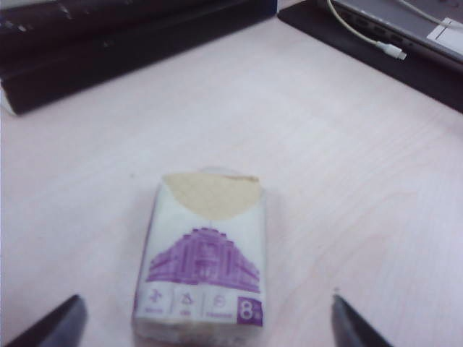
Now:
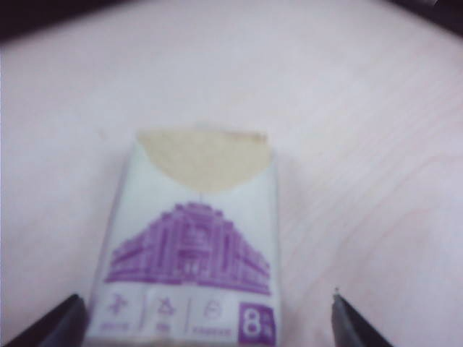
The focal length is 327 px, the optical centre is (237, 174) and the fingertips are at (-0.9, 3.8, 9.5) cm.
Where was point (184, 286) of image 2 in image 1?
[199, 285]
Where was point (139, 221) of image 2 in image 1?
[168, 240]
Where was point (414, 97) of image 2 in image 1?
[379, 144]
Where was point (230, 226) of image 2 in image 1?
[231, 244]
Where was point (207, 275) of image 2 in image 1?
[216, 277]
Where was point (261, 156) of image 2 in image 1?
[254, 193]
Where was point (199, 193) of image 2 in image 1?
[209, 220]
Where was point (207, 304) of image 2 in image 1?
[215, 297]
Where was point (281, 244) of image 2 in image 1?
[270, 259]
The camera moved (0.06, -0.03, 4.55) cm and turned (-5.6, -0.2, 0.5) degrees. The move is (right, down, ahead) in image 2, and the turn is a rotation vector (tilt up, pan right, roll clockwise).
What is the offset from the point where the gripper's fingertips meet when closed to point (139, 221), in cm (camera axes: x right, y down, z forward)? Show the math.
Match in image 1: (168, 240)
Lens distortion: small
With the camera's turn undone = (168, 240) rotated by (5.6, 0.2, -0.5) degrees = (171, 208)
Shift in x = 171 - 139 = 32 px
Pixels from centre = 171 - 237 = -66 px
Depth = (focal length * move right - pixels from centre * move ahead) / shift = (327 * 0.06 - (-66) * 4.55) / 32 = (19.62 - (-300.3)) / 32 = 319.92 / 32 = 10.0 cm
Right of the camera = (x - centre x) * depth / focal length = (139 - 237) * 10.0 / 327 = -3.0 cm
Down from the camera = (y - centre y) * depth / focal length = (221 - 174) * 10.0 / 327 = 1.4 cm
Offset = (right, down, depth) - fingertips = (-3.0, 1.4, 10.0) - (-0.9, 3.8, 9.5) = (-2.1, -2.4, 0.5) cm
If I closed now, would that point be between the fingertips? no
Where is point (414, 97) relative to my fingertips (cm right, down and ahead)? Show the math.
Match in image 1: (379, 144)
Lens distortion: small
With the camera's turn undone = (379, 144) rotated by (5.6, 0.2, -0.5) degrees = (382, 110)
Shift in x = 382 - 414 = -32 px
Pixels from centre = 382 - 237 = 145 px
Depth = (focal length * move right - pixels from centre * move ahead) / shift = (327 * 0.06 - 145 * 4.55) / (-32) = (19.62 - 659.75) / (-32) = -640.13 / (-32) = 20.0 cm
Right of the camera = (x - centre x) * depth / focal length = (414 - 237) * 20.0 / 327 = 10.8 cm
Down from the camera = (y - centre y) * depth / focal length = (97 - 174) * 20.0 / 327 = -4.7 cm
Offset = (right, down, depth) - fingertips = (10.8, -4.7, 20.0) - (-0.9, 3.8, 9.5) = (11.7, -8.5, 10.5) cm
If I closed now, would that point be between the fingertips? no
